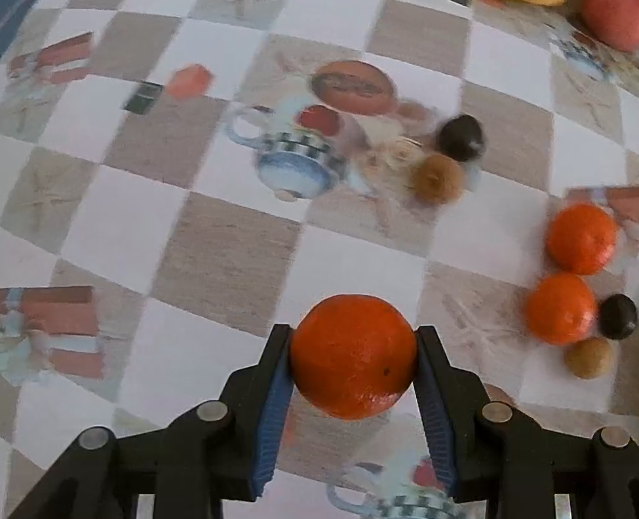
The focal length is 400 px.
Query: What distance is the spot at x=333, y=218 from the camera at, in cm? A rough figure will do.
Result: 21cm.
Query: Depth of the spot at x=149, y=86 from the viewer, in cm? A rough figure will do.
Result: 23cm.
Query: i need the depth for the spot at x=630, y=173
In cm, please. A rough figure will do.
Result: 22cm.
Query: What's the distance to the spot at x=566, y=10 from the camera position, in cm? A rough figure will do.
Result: 26cm.
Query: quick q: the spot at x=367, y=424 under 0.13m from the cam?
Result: No.
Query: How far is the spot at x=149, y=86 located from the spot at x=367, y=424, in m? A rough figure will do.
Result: 0.24m.
